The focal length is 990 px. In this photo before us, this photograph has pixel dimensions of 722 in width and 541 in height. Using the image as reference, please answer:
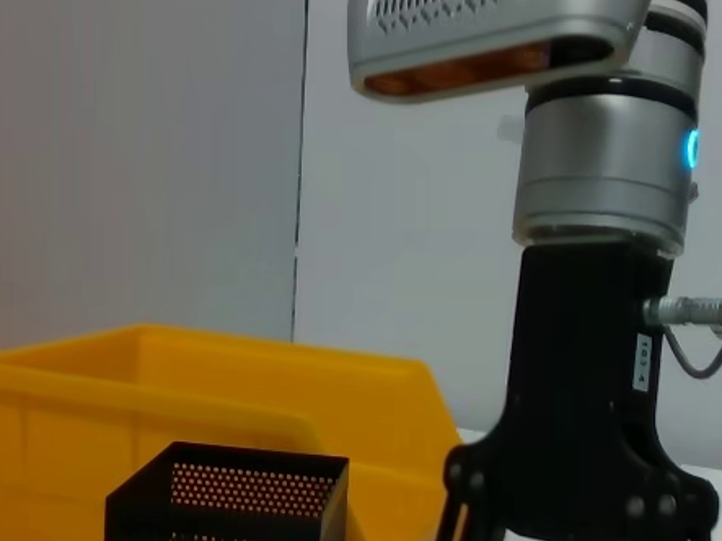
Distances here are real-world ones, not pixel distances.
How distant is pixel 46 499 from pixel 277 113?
1.623 ft

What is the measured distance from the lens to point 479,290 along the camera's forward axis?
88.5 cm

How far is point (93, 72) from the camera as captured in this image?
0.649m

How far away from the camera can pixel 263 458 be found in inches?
15.25

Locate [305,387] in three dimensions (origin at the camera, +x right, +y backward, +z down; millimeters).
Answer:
(-31, -544, 64)

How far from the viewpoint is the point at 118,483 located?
44.7 centimetres

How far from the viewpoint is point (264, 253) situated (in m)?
0.886

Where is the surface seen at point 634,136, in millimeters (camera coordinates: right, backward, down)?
(76, -275, -37)

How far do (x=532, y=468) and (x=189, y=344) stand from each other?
12.96 inches

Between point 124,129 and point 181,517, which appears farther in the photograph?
point 124,129

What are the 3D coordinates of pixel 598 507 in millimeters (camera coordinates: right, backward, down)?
(65, -270, 65)

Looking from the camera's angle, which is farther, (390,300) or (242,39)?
(390,300)

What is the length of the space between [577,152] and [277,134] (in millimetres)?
634

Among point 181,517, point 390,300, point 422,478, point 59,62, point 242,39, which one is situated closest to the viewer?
point 181,517

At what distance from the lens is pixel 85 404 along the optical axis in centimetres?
44.6

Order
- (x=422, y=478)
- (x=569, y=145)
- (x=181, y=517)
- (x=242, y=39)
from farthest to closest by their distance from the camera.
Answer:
(x=242, y=39), (x=422, y=478), (x=181, y=517), (x=569, y=145)

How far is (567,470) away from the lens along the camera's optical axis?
0.899ft

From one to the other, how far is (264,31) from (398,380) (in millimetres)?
433

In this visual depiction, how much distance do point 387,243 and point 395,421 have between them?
1.314ft

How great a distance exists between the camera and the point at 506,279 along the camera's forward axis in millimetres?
876

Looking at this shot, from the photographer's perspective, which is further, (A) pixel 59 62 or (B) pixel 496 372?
(B) pixel 496 372

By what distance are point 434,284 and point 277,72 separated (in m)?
0.233

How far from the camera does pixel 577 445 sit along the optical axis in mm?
274
